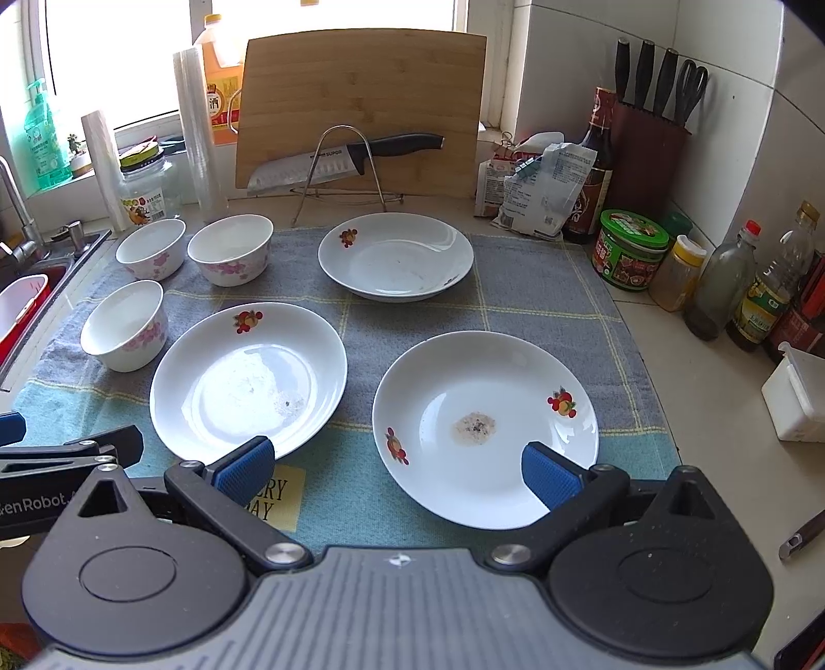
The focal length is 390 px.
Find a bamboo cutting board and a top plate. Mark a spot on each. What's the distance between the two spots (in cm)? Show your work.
Bamboo cutting board: pixel (385, 82), depth: about 42.5 cm
Top plate: pixel (388, 256), depth: about 46.2 cm
Difference in the image plane: about 24.7 cm
Depth difference = 46.2 - 42.5 = 3.7 cm
Straight-line distance = sqrt(difference in the image plane^2 + depth difference^2) = sqrt(24.7^2 + 3.7^2) = 25.0 cm
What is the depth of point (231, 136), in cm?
51.7
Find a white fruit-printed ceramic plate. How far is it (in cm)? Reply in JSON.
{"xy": [259, 368], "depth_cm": 33.9}
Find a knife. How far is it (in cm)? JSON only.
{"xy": [339, 161], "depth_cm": 47.2}
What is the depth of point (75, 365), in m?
0.34
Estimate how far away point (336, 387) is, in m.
0.30
